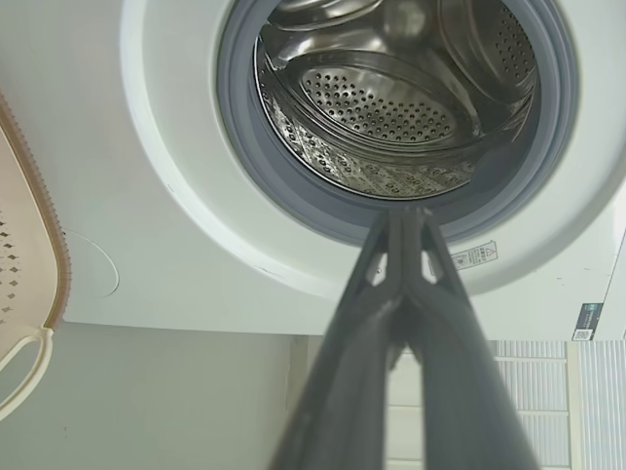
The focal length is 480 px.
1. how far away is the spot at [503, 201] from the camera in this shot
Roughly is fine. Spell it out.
forty-nine centimetres
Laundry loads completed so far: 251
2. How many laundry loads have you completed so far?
251 loads.
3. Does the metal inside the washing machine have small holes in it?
Yes, it does.
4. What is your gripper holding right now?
Nothing.
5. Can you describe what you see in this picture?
My gripper is in front of a white washing machine with its round opening uncovered and its metal drum showing, and a pale pink plastic basket is off to the left.
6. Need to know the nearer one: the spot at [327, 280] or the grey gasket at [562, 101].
the grey gasket at [562, 101]
